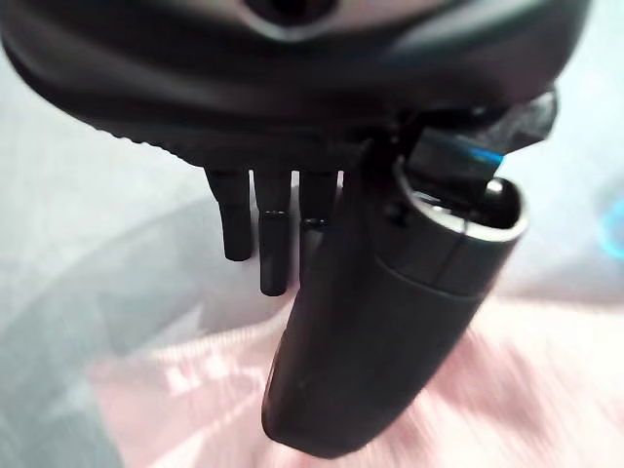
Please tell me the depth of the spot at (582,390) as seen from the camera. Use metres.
0.099 m.

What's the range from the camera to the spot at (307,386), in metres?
0.083 m.

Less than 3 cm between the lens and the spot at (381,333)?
Nope.

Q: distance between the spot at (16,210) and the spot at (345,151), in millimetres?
295 mm.

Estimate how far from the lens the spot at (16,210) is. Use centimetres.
23.0 cm.

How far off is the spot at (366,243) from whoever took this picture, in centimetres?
5.9 cm.

